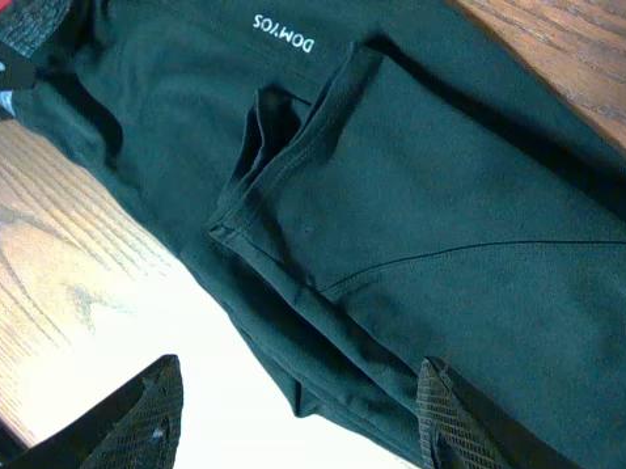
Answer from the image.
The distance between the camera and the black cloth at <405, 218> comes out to 8.5 inches.
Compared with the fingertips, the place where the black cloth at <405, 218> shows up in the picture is higher.
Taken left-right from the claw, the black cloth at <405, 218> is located 2.0 inches to the right.
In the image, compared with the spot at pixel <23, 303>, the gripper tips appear lower.
